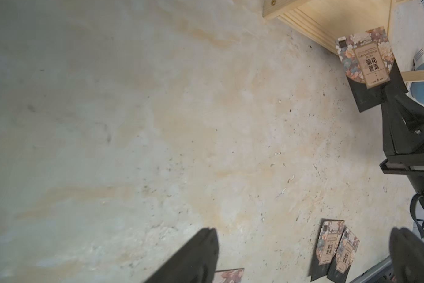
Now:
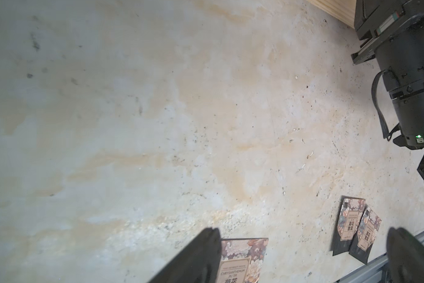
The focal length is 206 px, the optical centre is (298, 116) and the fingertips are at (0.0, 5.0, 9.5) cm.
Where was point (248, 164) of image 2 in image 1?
[226, 191]
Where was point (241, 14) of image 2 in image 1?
[225, 39]
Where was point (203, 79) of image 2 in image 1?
[182, 104]
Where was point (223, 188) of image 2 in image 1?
[197, 218]
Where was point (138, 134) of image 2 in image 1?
[105, 164]
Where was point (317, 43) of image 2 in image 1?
[301, 67]
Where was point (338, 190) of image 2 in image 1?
[317, 213]
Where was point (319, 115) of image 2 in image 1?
[301, 138]
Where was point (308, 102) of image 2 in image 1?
[290, 126]
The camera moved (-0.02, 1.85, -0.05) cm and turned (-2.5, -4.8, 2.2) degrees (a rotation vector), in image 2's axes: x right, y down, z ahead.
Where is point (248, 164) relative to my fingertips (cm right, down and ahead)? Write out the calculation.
Match in image 1: (226, 191)
Lens distortion: small, but non-square pixels can throw off triangulation
Depth ≈ 23.4 cm
Right of the camera ≈ -5.6 cm
Down from the camera ≈ 5.1 cm
From the fingertips = (right, down, depth) - fingertips = (-5.6, 5.1, 23.4) - (0.0, 5.0, 9.5) = (-5.6, 0.1, 13.9) cm
Would closing now pinch that exact spot? no
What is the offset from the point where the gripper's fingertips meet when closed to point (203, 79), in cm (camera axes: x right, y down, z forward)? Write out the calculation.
Match in image 1: (182, 104)
Lens distortion: small, but non-square pixels can throw off triangulation
Depth ≈ 19.7 cm
Right of the camera = (x - centre x) * depth / focal length = (203 - 298) * 19.7 / 206 = -9.1 cm
Down from the camera = (y - centre y) * depth / focal length = (79 - 116) * 19.7 / 206 = -3.5 cm
From the fingertips = (right, down, depth) - fingertips = (-9.1, -3.5, 19.7) - (0.0, 5.0, 9.5) = (-9.1, -8.5, 10.2) cm
Would closing now pinch that exact spot? no
